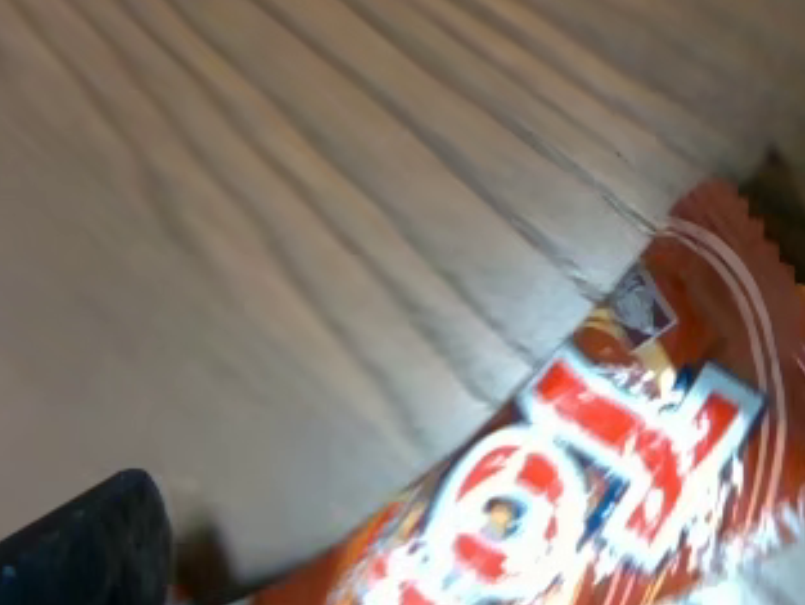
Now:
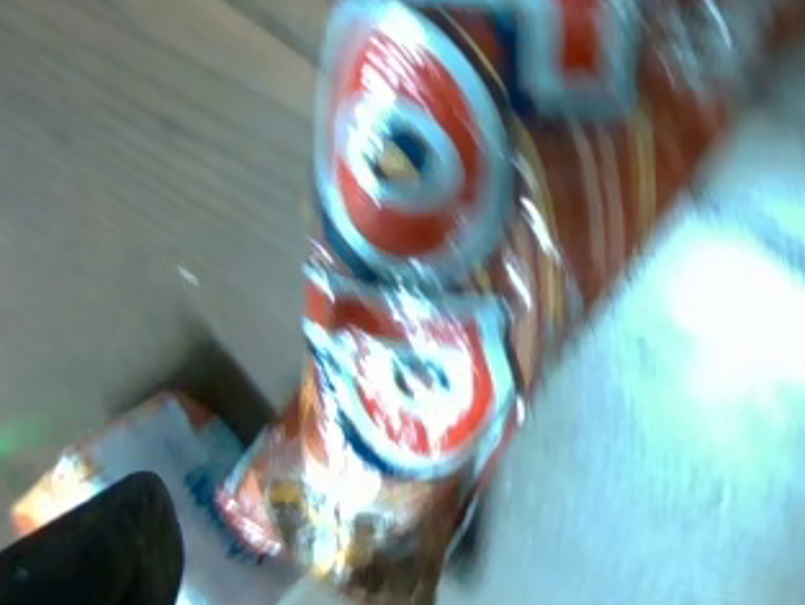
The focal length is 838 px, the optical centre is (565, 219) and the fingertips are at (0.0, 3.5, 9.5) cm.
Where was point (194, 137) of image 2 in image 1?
[244, 384]
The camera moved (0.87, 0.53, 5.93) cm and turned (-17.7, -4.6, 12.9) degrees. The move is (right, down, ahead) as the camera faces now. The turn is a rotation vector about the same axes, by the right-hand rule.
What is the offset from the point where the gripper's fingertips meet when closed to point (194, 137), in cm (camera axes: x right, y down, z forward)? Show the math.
In image 1: (244, 384)
Lens distortion: small
With the camera's turn undone = (244, 384) rotated by (17.7, 4.6, -12.9) degrees = (339, 181)
Shift in x = 339 - 194 = 145 px
Pixels from centre = 339 - 565 = -226 px
Depth = (focal length * move right - pixels from centre * move ahead) / shift = (838 * 0.87 - (-226) * 5.93) / 145 = (729.06 - (-1340.18)) / 145 = 2069.24 / 145 = 14.3 cm
Right of the camera = (x - centre x) * depth / focal length = (194 - 565) * 14.3 / 838 = -6.3 cm
Down from the camera = (y - centre y) * depth / focal length = (137 - 219) * 14.3 / 838 = -1.4 cm
From the fingertips = (right, down, depth) - fingertips = (-6.3, -1.4, 14.3) - (0.0, 3.5, 9.5) = (-6.3, -4.9, 4.8) cm
Between the fingers? no
